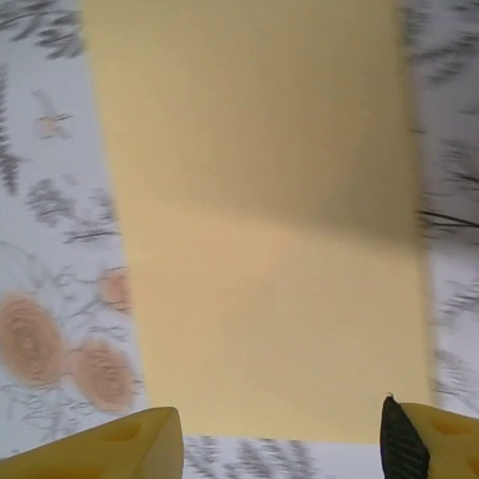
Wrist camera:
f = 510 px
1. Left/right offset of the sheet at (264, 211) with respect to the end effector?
Left by 0.2 inches
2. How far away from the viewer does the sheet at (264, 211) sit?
6.2 inches
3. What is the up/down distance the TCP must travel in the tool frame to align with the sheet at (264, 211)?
Up by 0.5 inches
